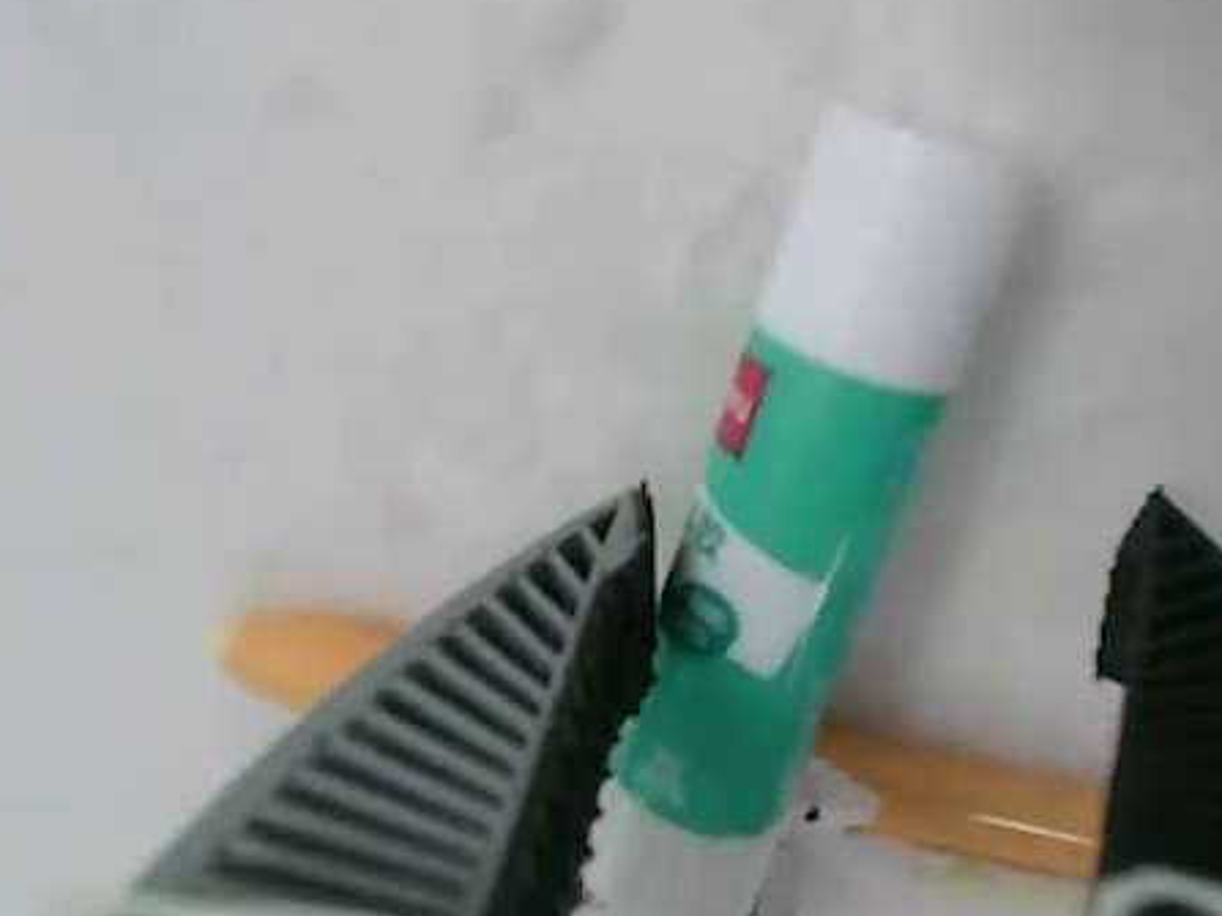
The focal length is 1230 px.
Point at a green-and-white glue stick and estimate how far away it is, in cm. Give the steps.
Position in the image: (887, 274)
Opposite edges: (695, 497), (881, 563)
Size in pixels = √((881 - 695)² + (563 - 497)²) = 197 px
True size ≈ 2.1 cm
Depth = focal length × true size / size in pixels = 1230 × 2.1 / 197 = 13.1 cm
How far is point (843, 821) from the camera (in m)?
0.150
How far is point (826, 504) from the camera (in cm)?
12.8
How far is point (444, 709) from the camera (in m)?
0.095
